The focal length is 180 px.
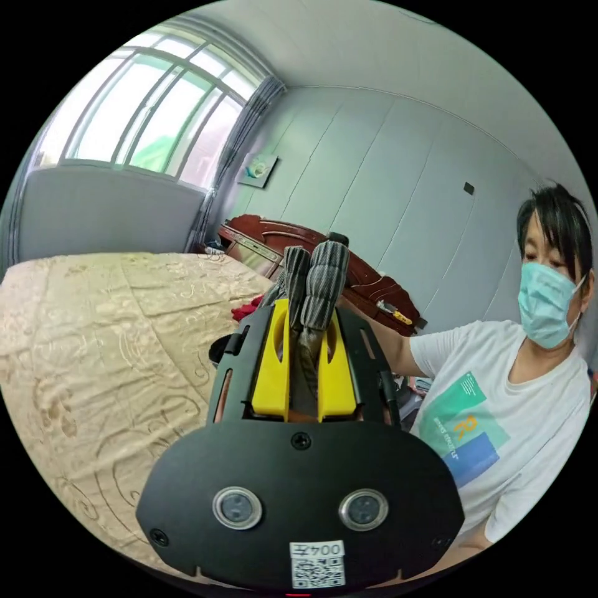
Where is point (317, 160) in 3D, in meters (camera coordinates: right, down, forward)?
(0.199, -1.587, 1.557)

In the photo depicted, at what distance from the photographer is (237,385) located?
2.64 inches

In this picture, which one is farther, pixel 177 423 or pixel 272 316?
pixel 177 423

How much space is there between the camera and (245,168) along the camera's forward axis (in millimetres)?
1931

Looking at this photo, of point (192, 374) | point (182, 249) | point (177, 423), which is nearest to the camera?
point (177, 423)

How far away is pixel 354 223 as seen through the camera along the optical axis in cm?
153.4

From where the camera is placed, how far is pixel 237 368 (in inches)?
2.91

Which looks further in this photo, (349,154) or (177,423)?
(349,154)

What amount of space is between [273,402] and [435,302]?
1.81 metres

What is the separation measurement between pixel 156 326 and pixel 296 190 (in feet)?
6.05

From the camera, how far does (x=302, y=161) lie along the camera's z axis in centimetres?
163.1

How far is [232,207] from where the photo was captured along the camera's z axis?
2.12m

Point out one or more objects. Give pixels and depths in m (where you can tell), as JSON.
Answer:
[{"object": "dark wooden headboard", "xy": [368, 283], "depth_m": 1.497}, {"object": "red garment", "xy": [248, 309]}, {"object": "gray pants", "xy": [314, 283]}, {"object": "tan patterned bed", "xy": [94, 337]}]

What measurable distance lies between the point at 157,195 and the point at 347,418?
2447 millimetres

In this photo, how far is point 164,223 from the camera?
1621 millimetres

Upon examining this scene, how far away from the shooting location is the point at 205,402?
0.46 m

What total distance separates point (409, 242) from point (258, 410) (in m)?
1.76

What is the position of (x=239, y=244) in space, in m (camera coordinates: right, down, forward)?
(-0.688, -0.673, 1.861)
